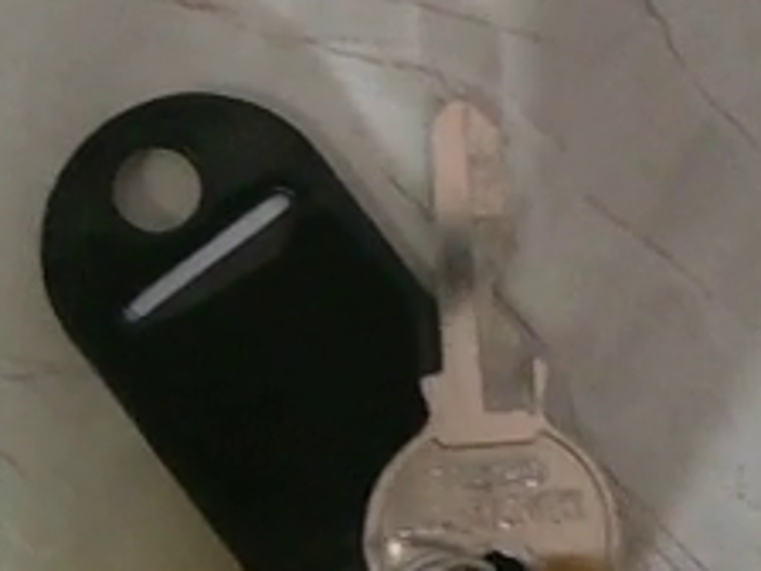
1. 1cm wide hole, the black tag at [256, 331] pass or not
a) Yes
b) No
b
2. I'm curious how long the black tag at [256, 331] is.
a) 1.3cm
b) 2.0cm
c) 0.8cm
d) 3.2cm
d
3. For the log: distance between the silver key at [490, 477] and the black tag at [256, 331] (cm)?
2.0cm.
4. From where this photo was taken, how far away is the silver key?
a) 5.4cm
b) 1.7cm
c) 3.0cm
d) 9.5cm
d
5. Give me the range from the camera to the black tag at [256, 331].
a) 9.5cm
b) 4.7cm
a
